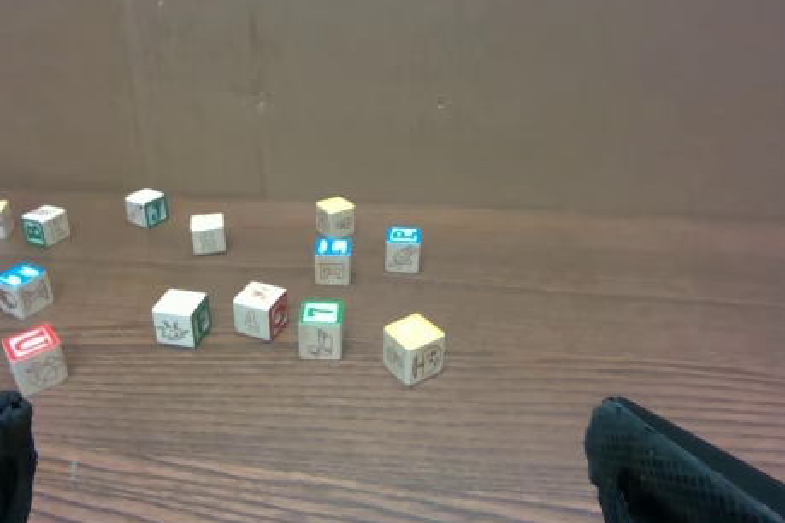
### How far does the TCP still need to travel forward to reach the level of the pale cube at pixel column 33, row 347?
222 millimetres

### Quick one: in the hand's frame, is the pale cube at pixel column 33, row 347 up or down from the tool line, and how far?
down 156 millimetres

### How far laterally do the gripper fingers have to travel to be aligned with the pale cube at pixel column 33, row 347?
left 192 millimetres

